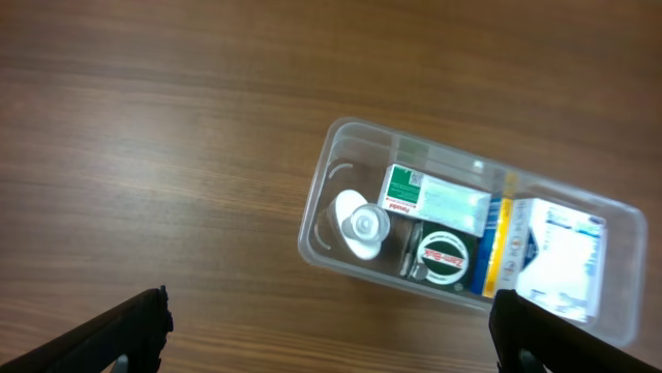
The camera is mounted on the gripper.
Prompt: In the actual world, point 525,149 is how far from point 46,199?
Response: Around 563 mm, point to point.

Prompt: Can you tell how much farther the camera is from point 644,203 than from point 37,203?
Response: Something like 102 mm.

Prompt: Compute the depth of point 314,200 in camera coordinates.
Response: Point 314,200 sits about 382 mm away.

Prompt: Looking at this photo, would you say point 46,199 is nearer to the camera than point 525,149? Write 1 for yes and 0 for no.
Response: 1

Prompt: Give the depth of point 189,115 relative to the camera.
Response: It's 383 mm away.

